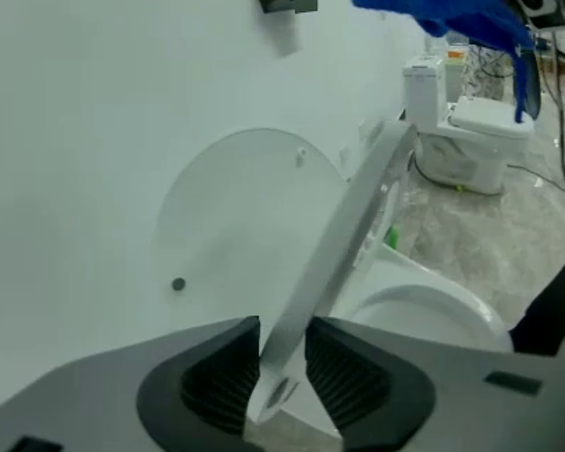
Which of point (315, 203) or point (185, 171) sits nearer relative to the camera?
point (185, 171)

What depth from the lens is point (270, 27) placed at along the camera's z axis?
0.467m

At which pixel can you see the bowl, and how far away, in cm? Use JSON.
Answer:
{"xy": [426, 308], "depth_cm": 43.6}

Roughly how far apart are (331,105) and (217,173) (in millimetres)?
759

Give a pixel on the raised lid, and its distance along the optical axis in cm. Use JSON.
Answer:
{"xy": [233, 216], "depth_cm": 25.3}

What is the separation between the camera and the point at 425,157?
107.7cm

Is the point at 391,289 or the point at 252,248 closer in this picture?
the point at 252,248

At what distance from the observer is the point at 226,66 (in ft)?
1.401

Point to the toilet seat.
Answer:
(340, 227)

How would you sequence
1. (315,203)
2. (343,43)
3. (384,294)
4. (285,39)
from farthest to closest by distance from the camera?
(343,43)
(285,39)
(384,294)
(315,203)

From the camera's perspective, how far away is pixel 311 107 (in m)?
0.691

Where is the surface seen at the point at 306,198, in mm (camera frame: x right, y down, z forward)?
(40, -45, 338)

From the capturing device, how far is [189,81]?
383 mm

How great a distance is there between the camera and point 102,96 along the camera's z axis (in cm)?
27.5

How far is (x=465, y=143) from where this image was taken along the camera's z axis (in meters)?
0.843

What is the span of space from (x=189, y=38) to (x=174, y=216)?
439 mm

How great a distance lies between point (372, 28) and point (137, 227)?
149.0 centimetres

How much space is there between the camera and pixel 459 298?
1.179 feet

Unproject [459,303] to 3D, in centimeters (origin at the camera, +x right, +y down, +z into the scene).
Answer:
(38.4, 17.3, 36.5)

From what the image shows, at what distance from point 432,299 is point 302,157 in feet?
1.402
